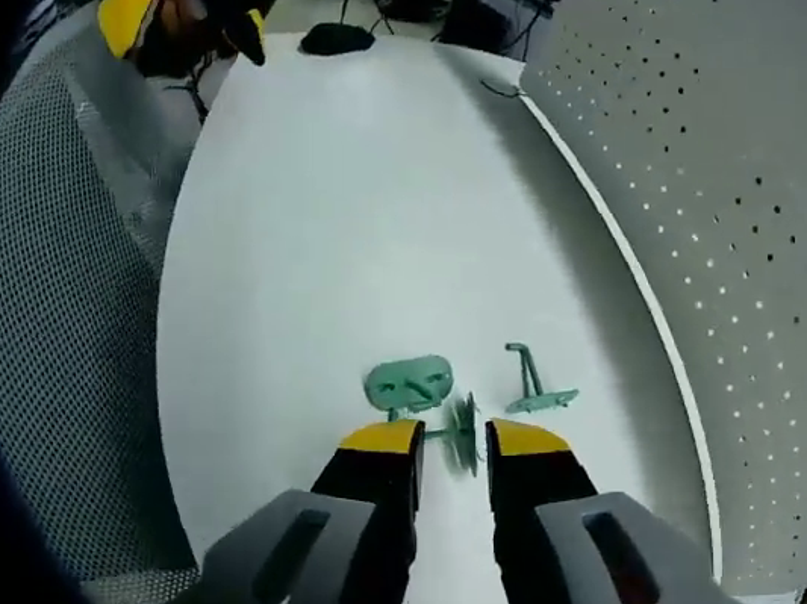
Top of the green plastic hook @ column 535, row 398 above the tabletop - 2 centimeters
